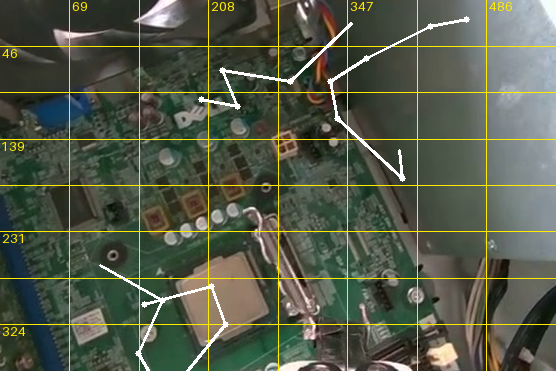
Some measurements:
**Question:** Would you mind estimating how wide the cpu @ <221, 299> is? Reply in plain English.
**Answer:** Close to 33 mm.

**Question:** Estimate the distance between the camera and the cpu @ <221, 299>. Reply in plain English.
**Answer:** Somewhere near 201 mm.

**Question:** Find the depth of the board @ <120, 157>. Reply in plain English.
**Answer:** Looks like 215 mm.

